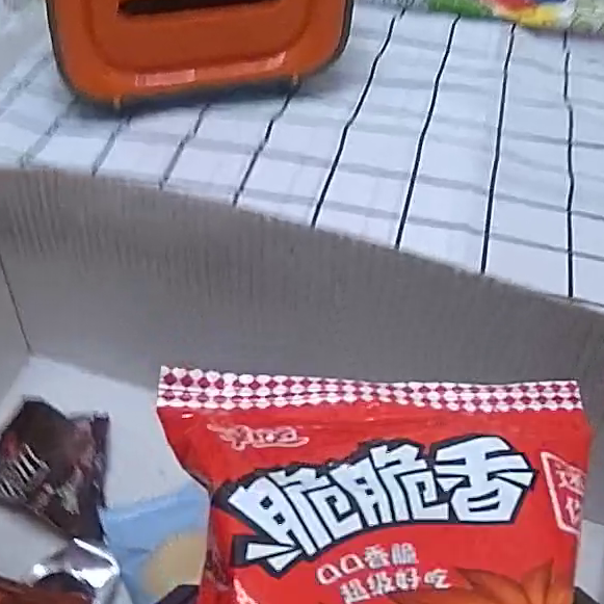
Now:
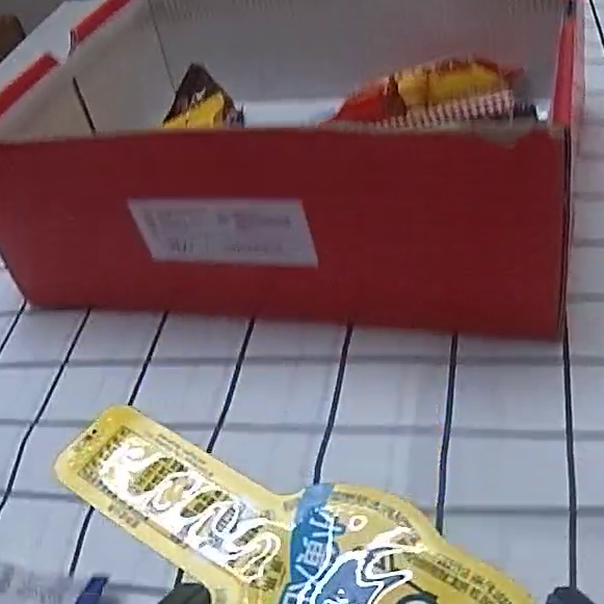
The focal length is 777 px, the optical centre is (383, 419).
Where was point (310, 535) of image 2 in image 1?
out of view
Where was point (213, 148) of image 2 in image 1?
out of view
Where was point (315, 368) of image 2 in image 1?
out of view
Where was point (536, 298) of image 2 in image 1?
out of view
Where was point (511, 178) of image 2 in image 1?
out of view
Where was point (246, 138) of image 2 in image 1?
out of view
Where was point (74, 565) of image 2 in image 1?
out of view
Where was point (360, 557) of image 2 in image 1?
out of view
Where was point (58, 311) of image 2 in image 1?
out of view
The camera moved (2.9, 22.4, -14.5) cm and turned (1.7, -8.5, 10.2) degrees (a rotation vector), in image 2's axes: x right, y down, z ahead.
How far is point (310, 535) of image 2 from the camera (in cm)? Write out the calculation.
Match in image 1: out of view, so can't triangulate
Depth by eye: about 14.9 cm
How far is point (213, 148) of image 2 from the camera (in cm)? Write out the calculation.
Match in image 1: out of view, so can't triangulate
Depth by eye: about 26.9 cm
